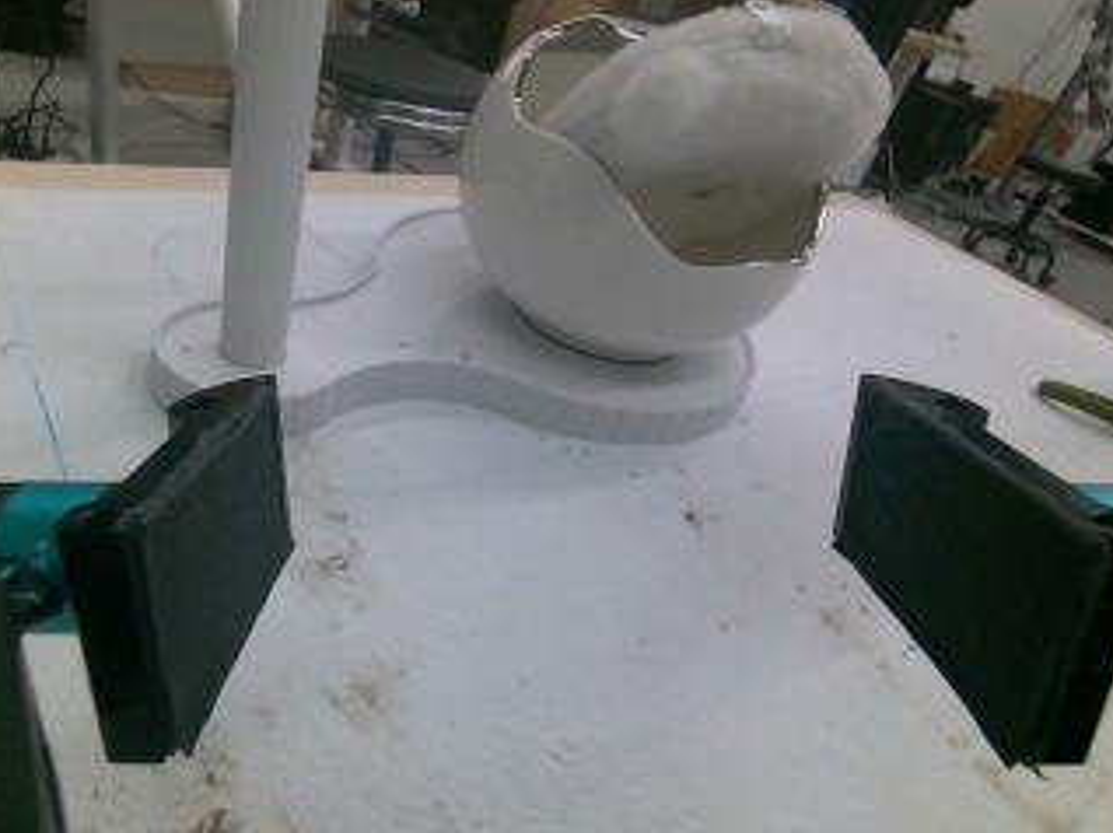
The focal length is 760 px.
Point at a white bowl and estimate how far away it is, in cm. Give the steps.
Location: (607, 292)
Opposite edges: (485, 97), (756, 318)
Apparent span = √((756 - 485)² + (318 - 97)²) = 350 px
Physical span ≈ 12.2 cm
Depth = focal length · physical span / apparent span = 760 · 12.2 / 350 = 26.5 cm
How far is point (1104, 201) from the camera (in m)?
3.573
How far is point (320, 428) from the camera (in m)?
0.238
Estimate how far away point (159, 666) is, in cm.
7.1
